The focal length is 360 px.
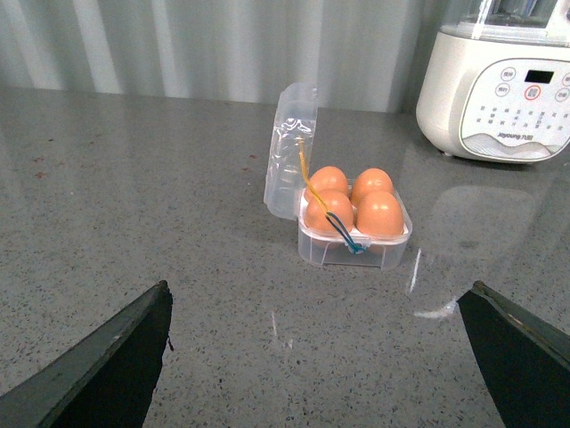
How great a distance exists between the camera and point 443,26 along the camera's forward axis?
55.0 centimetres

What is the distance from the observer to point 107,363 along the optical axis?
68 mm

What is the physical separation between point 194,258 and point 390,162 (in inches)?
13.24

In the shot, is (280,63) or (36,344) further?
(280,63)

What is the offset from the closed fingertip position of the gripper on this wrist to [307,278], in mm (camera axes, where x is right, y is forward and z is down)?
(11, 202, 29)

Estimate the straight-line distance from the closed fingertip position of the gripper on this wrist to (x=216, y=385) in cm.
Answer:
15.1

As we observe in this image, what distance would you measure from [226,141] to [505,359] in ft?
1.728

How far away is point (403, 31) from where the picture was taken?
67.8 centimetres

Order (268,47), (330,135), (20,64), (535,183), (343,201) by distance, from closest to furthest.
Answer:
(343,201) → (535,183) → (330,135) → (268,47) → (20,64)

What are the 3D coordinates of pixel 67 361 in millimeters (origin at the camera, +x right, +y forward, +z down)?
(-42, 67, 27)

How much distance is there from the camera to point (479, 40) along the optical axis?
45.6 centimetres

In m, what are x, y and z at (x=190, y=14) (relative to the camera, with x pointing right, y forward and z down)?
(-0.184, 0.688, -0.399)

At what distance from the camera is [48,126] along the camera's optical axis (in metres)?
0.587

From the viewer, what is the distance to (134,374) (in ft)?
0.260

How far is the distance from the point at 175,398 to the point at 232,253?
0.456 feet

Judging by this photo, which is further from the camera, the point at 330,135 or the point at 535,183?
the point at 330,135

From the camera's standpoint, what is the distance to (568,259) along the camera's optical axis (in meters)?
0.347

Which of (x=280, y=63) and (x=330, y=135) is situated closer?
(x=330, y=135)

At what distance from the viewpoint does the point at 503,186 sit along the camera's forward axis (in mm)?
474

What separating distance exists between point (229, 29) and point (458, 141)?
483 millimetres

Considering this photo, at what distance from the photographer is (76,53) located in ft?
2.419

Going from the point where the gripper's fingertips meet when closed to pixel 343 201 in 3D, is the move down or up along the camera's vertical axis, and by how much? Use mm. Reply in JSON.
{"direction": "up", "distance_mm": 36}

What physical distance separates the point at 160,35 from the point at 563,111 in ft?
2.305

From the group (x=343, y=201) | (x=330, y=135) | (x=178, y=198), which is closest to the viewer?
(x=343, y=201)

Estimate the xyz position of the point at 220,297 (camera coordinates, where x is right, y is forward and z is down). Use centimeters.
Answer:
(-5.1, 28.0, 6.1)

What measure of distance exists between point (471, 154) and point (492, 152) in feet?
0.090

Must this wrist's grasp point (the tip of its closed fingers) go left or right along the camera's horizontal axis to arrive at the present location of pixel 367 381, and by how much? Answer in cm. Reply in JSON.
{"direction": "right", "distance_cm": 4.4}
